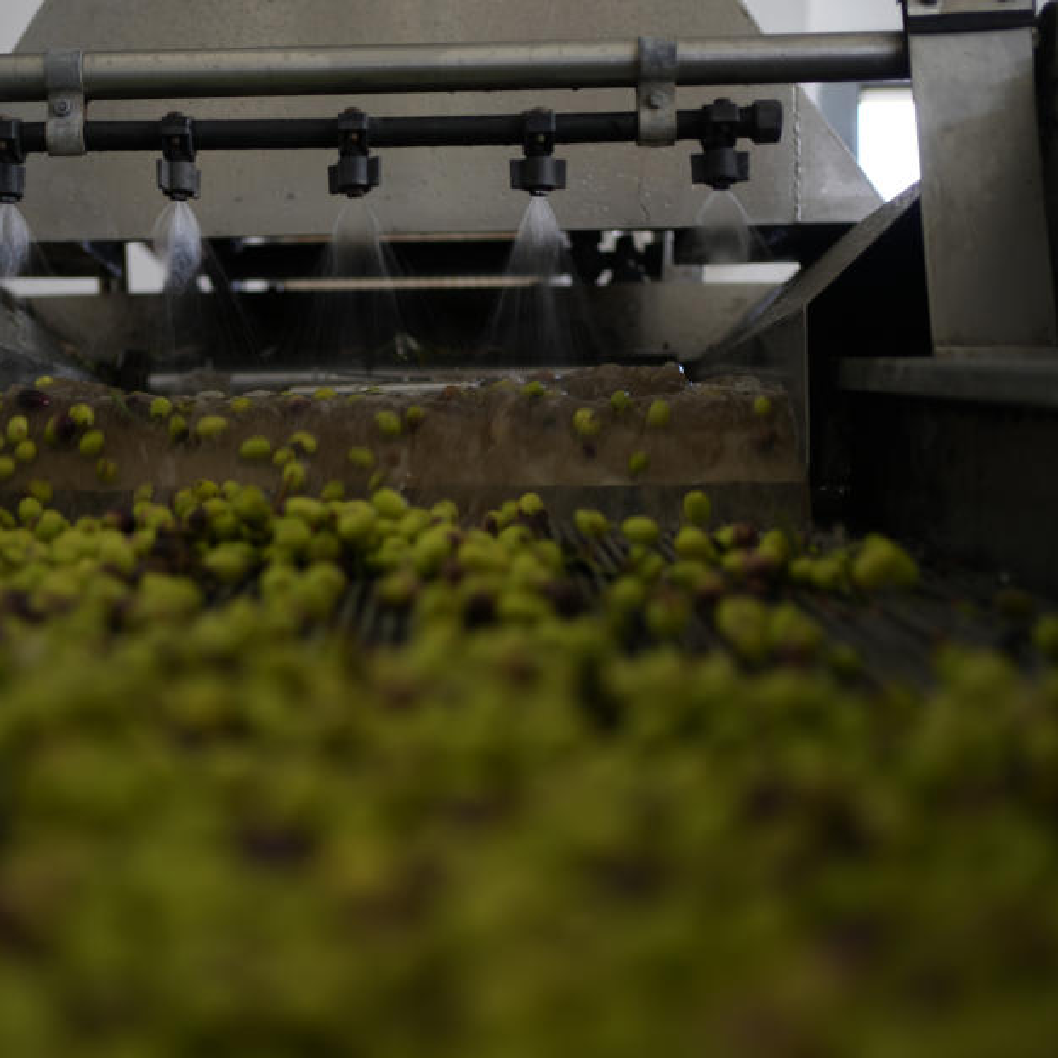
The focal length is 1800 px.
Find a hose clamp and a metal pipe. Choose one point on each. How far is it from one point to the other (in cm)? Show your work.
Hose clamp: at (659, 91), depth: about 116.6 cm
Metal pipe: at (363, 67), depth: about 117.1 cm
Difference in the image plane: about 19.2 cm
Depth difference = 117.1 - 116.6 = 0.5 cm
Distance = sqrt(difference in the image plane^2 + depth difference^2) = sqrt(19.2^2 + 0.5^2) = 19.2 cm
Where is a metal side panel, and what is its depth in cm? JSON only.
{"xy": [982, 194], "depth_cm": 110.7}
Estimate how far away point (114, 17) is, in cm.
144.1
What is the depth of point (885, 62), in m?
1.16
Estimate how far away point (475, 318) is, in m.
1.45
